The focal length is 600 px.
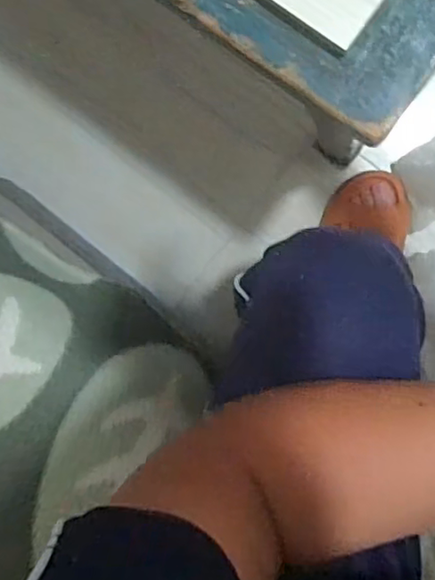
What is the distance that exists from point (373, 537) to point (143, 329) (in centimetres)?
27.0

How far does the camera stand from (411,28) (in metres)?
0.24

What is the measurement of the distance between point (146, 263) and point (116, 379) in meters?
0.38

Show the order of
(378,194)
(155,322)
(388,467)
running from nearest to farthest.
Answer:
(388,467)
(155,322)
(378,194)

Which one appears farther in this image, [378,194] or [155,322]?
[378,194]

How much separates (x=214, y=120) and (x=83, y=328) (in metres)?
0.43

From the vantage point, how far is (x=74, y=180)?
0.87 metres

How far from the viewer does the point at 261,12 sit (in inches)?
10.03

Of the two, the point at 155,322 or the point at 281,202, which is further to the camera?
the point at 281,202

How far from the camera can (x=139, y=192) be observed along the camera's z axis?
0.85m

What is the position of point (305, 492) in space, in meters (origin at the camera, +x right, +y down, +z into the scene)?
(0.040, 0.086, 0.283)

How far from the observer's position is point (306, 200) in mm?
813

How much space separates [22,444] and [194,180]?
455 millimetres

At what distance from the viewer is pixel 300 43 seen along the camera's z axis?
255mm

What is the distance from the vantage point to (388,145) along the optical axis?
0.81 m

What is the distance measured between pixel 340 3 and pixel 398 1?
0.03m

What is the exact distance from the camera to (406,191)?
0.74 meters

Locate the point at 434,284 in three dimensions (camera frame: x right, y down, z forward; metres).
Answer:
(0.270, -0.007, 0.735)

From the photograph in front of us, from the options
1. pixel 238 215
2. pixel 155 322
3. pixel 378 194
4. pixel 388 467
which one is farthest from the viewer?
pixel 238 215

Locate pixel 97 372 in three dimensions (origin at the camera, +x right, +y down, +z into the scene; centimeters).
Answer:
(-8.5, 5.6, 47.7)

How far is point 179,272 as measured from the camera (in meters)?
0.84

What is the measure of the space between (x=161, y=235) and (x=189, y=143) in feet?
0.43
